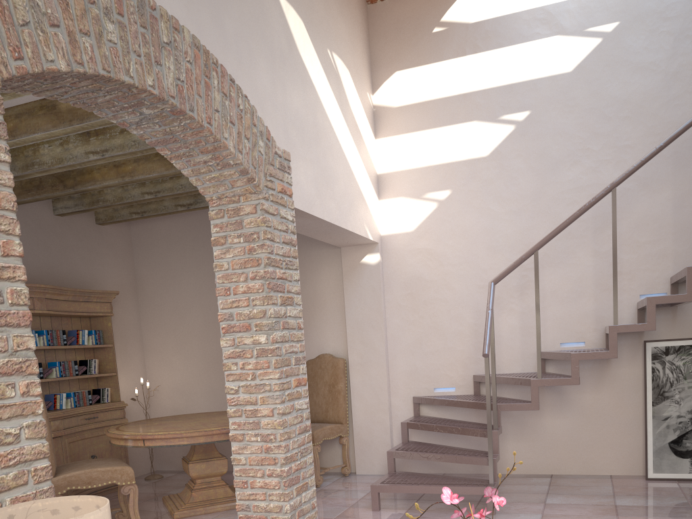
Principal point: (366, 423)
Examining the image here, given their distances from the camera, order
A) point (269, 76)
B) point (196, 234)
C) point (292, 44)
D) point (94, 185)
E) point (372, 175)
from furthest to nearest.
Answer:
1. point (196, 234)
2. point (372, 175)
3. point (94, 185)
4. point (292, 44)
5. point (269, 76)

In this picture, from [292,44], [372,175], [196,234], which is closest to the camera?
[292,44]

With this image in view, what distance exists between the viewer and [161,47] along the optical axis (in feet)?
9.31

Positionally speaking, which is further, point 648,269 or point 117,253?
point 117,253

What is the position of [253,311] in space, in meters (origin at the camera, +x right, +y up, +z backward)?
(-0.71, 0.70, -3.83)

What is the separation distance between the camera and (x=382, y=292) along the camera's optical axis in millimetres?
5854

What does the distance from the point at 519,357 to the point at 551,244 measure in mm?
1009

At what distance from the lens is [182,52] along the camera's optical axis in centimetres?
297

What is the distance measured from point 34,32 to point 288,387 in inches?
88.0

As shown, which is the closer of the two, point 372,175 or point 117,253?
point 372,175

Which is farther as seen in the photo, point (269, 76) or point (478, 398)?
point (478, 398)

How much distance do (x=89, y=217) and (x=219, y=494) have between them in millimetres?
3290

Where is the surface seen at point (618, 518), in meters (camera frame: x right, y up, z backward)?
(1.72, -0.65, -4.19)

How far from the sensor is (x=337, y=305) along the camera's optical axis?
6105 mm

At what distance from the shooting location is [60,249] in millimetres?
5885

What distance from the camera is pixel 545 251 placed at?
539cm

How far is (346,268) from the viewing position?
5928mm

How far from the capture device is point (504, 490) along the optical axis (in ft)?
16.9

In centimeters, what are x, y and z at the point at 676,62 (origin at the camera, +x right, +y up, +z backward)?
(245, 286, -486)

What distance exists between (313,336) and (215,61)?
3.18 metres

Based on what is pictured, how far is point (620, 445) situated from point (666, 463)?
0.41m

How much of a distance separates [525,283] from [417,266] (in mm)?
1016

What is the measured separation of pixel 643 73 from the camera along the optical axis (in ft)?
16.2
